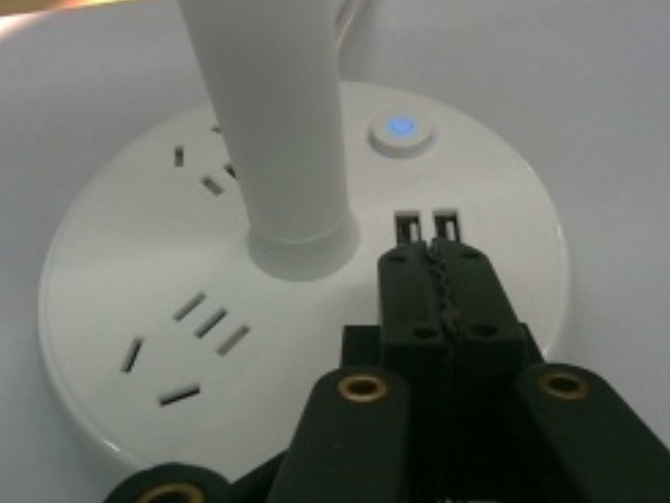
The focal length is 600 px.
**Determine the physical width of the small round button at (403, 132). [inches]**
Around 0.6 inches across.

